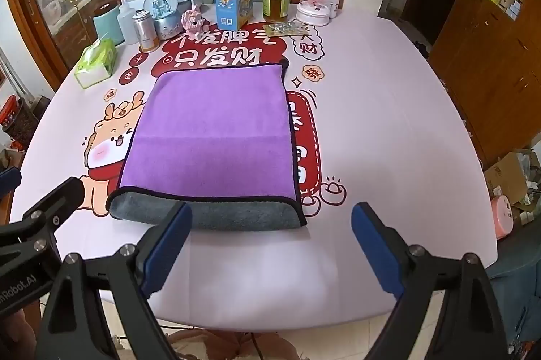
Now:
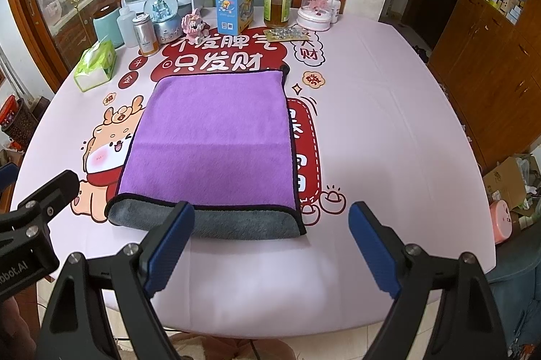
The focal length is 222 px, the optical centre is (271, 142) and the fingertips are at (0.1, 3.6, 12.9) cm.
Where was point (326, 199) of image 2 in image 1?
[327, 190]
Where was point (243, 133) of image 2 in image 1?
[242, 126]
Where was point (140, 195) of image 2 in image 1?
[140, 188]
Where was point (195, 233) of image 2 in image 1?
[194, 226]
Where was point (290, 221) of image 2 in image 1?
[290, 211]
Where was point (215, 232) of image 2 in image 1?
[214, 224]
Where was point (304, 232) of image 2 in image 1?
[304, 223]
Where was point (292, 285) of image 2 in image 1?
[293, 278]
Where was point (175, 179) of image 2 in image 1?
[175, 172]
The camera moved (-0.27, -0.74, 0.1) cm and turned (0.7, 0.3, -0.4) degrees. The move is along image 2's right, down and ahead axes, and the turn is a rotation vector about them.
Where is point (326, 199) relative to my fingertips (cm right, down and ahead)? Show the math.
Match in image 1: (327, 190)
Lens distortion: small
Without the rotation = (327, 190) rotated by (-0.7, -0.3, 0.4) degrees = (326, 193)
Shift in y = 193 - 199 = -6 px, too small to triangulate
Depth ≈ 31.6 cm
Right of the camera ≈ 8.2 cm
Down from the camera ≈ 8.5 cm
From the fingertips = (right, down, depth) - fingertips = (8.2, 8.5, 31.6) - (0.1, 3.6, 12.9) = (8.1, 4.9, 18.7) cm
Between the fingers? no
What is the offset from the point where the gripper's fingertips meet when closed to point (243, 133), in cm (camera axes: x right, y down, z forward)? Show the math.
Match in image 1: (242, 126)
Lens distortion: small
Without the rotation = (242, 126) rotated by (-0.7, -0.3, 0.4) degrees = (241, 129)
Shift in y = 129 - 133 = -4 px, too small to triangulate
Depth ≈ 36.7 cm
Right of the camera = (x - centre x) * depth / focal length = (243 - 271) * 36.7 / 222 = -4.6 cm
Down from the camera = (y - centre y) * depth / focal length = (133 - 142) * 36.7 / 222 = -1.5 cm
From the fingertips = (right, down, depth) - fingertips = (-4.6, -1.5, 36.7) - (0.1, 3.6, 12.9) = (-4.7, -5.1, 23.8) cm
Between the fingers? no
